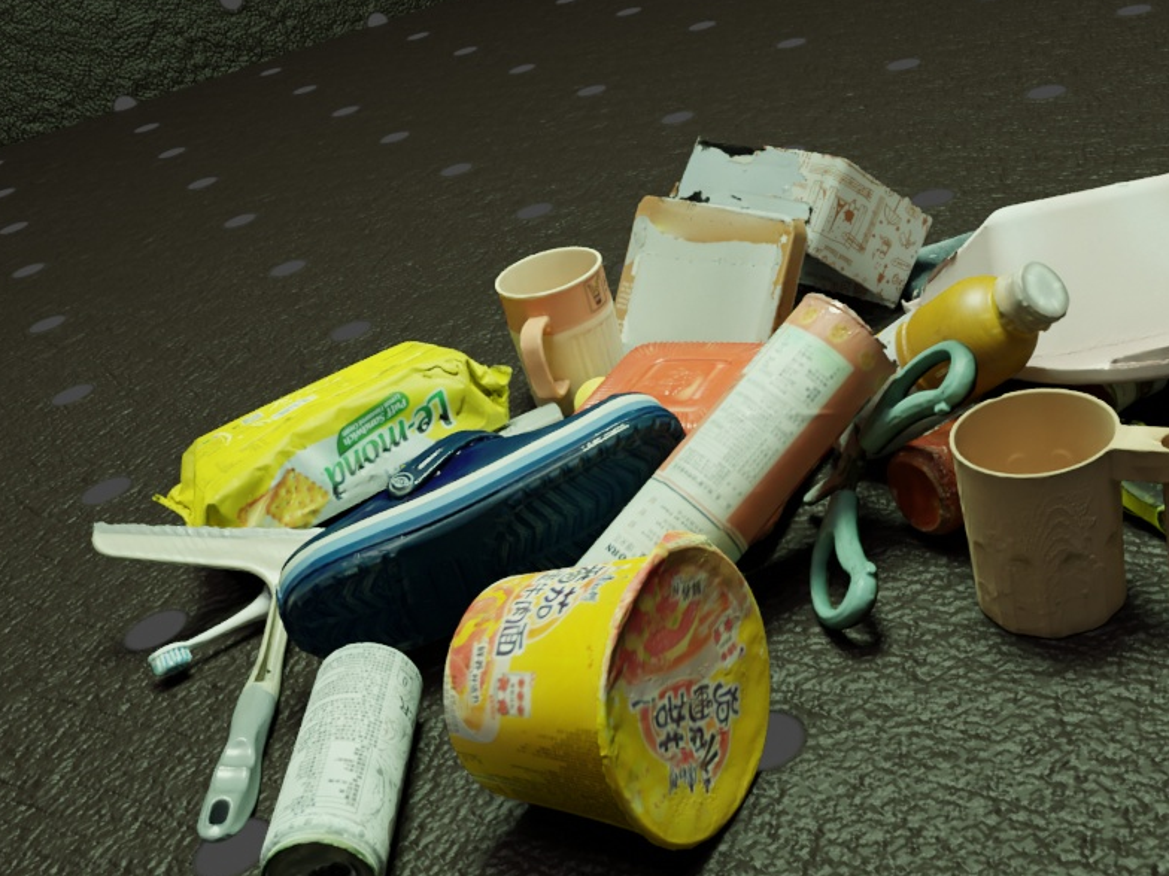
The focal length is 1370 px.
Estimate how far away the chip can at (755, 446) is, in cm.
76.7
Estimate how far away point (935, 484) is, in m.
0.799
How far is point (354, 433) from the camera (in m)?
0.955
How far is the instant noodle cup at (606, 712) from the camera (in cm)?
65.4
